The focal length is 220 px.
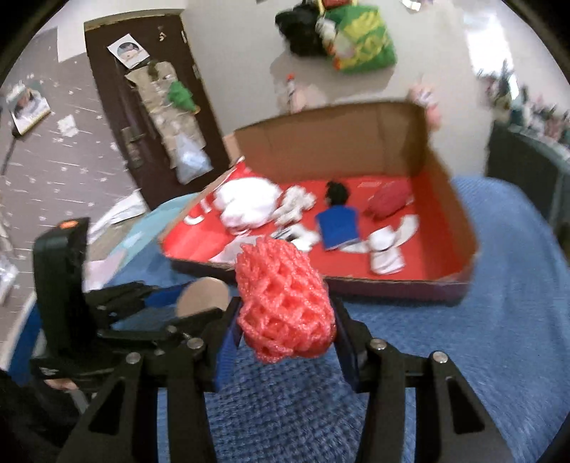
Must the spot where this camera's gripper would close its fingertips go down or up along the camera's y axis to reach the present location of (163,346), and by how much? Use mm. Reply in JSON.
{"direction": "down", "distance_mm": 29}

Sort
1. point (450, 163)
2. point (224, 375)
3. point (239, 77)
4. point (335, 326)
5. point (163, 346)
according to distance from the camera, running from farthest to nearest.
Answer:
1. point (239, 77)
2. point (450, 163)
3. point (163, 346)
4. point (335, 326)
5. point (224, 375)

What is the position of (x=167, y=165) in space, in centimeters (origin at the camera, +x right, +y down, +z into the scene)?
(-73.4, -50.8, 114.4)

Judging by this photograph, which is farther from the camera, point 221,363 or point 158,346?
point 158,346

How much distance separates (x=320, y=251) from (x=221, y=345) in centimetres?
18.3

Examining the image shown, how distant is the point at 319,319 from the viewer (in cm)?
9.4

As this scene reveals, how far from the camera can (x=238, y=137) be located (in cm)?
39.4

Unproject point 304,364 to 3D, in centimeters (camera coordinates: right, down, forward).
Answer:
(1.5, 9.4, 15.6)

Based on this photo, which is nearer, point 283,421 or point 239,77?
point 283,421

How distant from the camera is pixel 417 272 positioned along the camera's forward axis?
182 mm

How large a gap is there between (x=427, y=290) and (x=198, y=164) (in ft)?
4.315

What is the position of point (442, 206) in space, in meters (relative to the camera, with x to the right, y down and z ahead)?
(0.183, -0.047, 0.203)

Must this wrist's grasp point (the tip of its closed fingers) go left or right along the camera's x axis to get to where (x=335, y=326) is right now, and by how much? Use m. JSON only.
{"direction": "right", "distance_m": 0.022}

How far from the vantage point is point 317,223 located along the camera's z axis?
0.915 feet

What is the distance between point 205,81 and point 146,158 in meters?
0.768

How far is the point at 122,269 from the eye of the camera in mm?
378

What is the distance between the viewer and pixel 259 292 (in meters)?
0.101

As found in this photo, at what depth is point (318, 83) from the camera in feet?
3.171

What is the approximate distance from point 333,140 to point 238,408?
38.9cm

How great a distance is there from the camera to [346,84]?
911 mm

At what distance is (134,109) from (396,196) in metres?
1.384

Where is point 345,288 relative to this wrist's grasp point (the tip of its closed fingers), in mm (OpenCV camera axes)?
(48, -3, 42)

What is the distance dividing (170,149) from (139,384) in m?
1.388

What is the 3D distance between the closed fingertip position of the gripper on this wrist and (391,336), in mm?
93

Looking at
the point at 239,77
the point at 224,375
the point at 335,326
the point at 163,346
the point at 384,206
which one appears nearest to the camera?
the point at 224,375

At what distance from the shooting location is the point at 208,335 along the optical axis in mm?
83

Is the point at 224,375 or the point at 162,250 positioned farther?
the point at 162,250
